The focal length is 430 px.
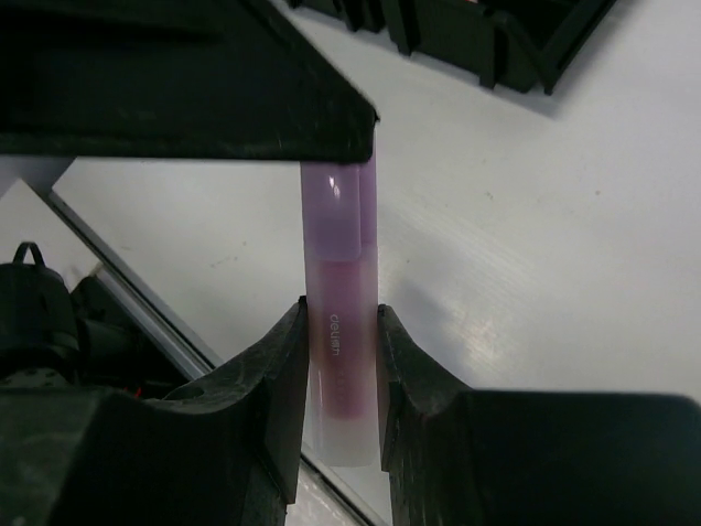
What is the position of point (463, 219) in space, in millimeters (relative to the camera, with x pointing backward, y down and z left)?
(-340, -34, -89)

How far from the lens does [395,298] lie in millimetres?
337

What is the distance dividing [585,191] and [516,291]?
0.093 metres

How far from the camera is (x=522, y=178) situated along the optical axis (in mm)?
336

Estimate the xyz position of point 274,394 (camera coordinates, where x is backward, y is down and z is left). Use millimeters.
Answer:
(-86, 26, 15)

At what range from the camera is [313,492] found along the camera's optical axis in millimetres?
305

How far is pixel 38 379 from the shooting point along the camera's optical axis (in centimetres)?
27.5

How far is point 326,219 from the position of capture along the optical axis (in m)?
0.131

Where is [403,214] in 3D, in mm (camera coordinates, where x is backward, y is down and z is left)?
(-357, -40, -44)

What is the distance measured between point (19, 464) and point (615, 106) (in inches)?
15.88

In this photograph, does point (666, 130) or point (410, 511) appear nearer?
point (410, 511)

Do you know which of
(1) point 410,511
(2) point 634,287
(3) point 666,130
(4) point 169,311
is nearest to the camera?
(1) point 410,511

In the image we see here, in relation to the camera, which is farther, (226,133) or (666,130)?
(666,130)

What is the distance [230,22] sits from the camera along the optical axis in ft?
0.275

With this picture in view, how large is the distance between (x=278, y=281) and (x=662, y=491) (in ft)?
1.164

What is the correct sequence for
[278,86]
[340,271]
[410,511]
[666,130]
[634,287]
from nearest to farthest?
[410,511]
[278,86]
[340,271]
[634,287]
[666,130]

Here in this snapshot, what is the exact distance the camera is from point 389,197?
36.6 cm

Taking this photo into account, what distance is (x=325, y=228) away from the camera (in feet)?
0.431

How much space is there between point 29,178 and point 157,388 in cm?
34.2

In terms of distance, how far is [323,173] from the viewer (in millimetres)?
128

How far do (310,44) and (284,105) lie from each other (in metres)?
0.013

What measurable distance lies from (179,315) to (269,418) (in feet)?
1.130

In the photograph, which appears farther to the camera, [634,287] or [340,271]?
[634,287]
